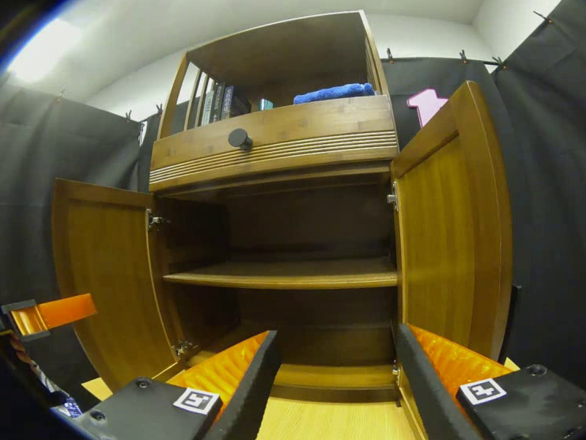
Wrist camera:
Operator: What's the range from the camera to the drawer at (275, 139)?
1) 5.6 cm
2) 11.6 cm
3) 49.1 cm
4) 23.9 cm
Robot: 3) 49.1 cm
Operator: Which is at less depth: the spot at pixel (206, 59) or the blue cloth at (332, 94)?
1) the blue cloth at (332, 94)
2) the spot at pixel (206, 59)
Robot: 1) the blue cloth at (332, 94)
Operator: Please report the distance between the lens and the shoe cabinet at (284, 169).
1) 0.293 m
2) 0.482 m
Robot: 2) 0.482 m
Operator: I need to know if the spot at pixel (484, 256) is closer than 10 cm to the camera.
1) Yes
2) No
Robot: 2) No
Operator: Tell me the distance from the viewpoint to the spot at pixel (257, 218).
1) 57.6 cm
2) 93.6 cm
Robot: 2) 93.6 cm
